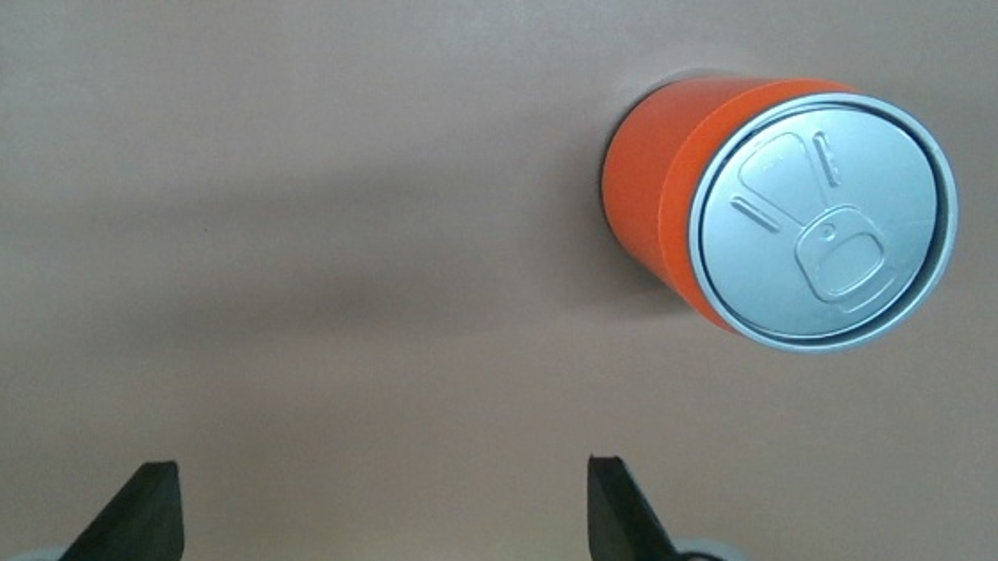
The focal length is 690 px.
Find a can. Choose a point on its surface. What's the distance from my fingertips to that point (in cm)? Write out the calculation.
Where the fingertips would meet: pixel (385, 469), depth ≈ 16.4 cm
Can: pixel (790, 204), depth ≈ 42.3 cm
Forward = object depth - fingertip depth = 42.3 - 16.4 = 25.9 cm
Right of the fingertips ≈ 23.2 cm
Down from the fingertips ≈ -6.8 cm
Straight-line distance = √(forward² + right² + down²) = √(25.9² + 23.2² + (-6.8)²) = 35.4 cm
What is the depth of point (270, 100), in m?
0.611
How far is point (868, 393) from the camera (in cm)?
65.9
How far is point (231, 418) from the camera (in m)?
0.676
